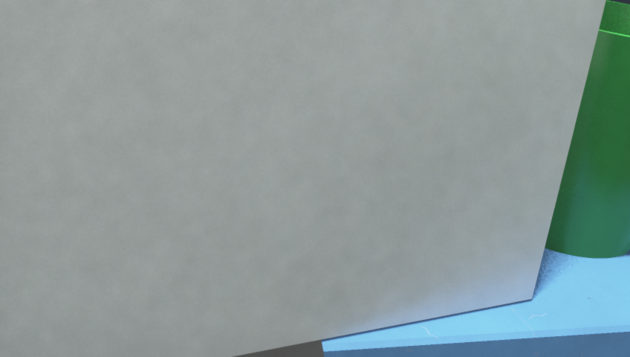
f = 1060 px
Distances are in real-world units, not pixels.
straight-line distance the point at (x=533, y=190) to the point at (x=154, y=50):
18cm
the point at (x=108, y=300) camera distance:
33cm
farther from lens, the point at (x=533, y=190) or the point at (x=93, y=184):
the point at (x=533, y=190)
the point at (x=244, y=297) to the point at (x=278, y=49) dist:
9cm
